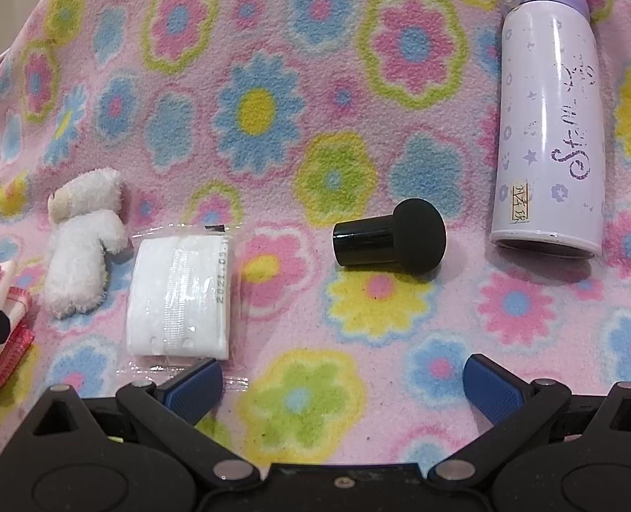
Which is further into the scene, point (x=122, y=204) or point (x=381, y=4)? Tell me briefly. -> I'd go with point (x=122, y=204).
Which is further into the scene, point (x=30, y=232) or point (x=459, y=142)? Tell me briefly. -> I'd go with point (x=30, y=232).
Which is further into the scene, point (x=25, y=264) or point (x=554, y=103)? Tell me briefly. -> I'd go with point (x=25, y=264).
From this vantage point, how far off is point (x=175, y=164), in centimeters? Tell me briefly. -> Maybe 24.7 cm.
Length of the straight line joining point (x=30, y=232) and point (x=554, y=103), in centimeters? Tell me briefly. -> About 39.0 cm apart.
I'm wondering how far point (x=381, y=4) is from point (x=122, y=204). In centimeters, please. Tell me briefly. -> Roughly 22.6 cm in a straight line.
